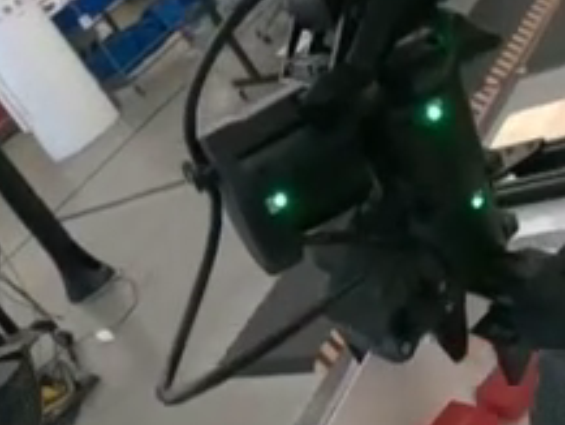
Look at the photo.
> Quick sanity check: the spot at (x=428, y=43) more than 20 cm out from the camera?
yes
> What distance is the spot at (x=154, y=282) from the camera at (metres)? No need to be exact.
3.58 m
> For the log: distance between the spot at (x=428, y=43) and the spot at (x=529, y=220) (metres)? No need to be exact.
0.38 m
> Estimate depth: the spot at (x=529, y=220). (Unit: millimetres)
723 mm
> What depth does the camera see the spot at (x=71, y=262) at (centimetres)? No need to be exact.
383 cm
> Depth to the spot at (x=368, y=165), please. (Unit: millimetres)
398 mm
